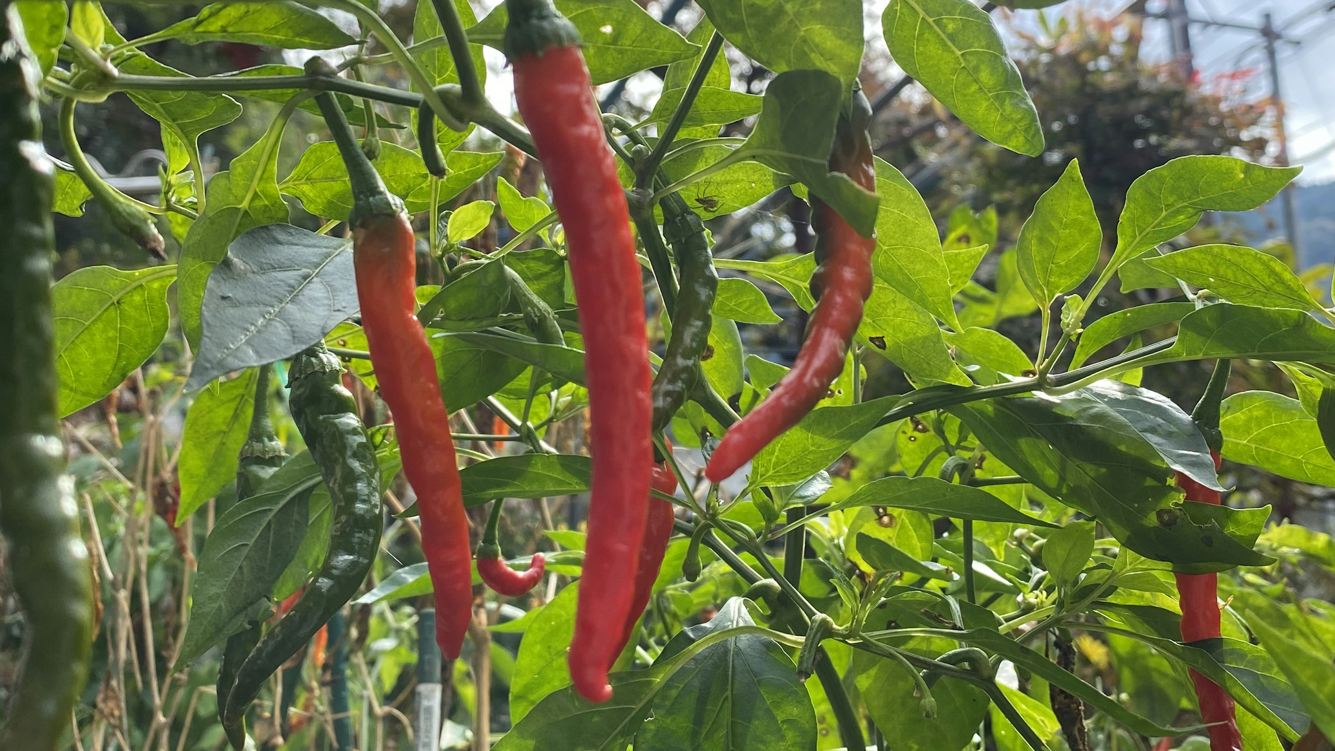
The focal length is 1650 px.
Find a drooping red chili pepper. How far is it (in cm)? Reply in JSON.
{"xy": [594, 289], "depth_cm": 27.1}
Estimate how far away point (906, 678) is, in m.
0.38
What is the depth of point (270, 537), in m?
0.34
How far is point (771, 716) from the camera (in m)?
0.33
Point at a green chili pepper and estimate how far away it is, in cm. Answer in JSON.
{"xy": [347, 528], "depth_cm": 30.9}
